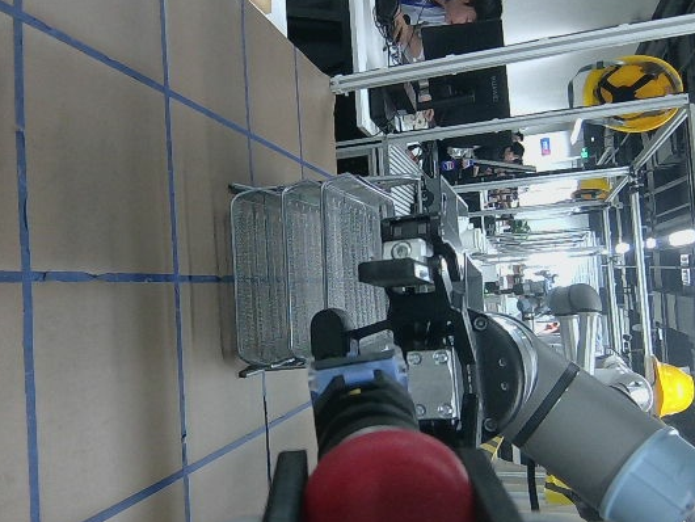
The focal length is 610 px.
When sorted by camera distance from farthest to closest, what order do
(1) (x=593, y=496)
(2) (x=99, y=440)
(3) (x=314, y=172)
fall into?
(3) (x=314, y=172), (2) (x=99, y=440), (1) (x=593, y=496)

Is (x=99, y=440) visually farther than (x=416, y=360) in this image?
Yes

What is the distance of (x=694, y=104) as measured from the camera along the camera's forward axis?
1.813m

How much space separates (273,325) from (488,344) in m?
0.614

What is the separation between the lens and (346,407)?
164 millimetres

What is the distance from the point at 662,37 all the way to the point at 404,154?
1.193 meters

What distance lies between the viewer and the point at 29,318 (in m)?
0.530

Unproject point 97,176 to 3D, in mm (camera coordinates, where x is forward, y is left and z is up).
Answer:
(631, 261, 89)

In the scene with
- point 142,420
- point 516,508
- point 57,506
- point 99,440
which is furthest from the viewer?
point 142,420

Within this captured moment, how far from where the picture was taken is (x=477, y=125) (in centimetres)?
194.7

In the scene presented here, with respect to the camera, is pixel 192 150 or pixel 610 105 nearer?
pixel 192 150

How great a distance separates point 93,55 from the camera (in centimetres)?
64.0

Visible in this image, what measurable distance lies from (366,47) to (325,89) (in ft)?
2.727

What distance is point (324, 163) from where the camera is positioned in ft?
4.479

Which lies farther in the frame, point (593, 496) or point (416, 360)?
point (593, 496)

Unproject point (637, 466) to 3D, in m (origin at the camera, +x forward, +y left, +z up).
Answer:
(0.391, -0.185, -0.131)

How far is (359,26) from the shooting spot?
82.26 inches

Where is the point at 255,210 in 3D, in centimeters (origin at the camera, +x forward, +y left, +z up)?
(91.9, 14.0, 7.7)

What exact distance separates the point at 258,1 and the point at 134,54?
542 millimetres

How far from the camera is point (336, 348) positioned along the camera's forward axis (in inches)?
14.14

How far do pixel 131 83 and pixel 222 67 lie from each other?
0.797ft

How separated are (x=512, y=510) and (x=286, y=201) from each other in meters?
0.787

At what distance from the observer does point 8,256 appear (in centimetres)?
51.4
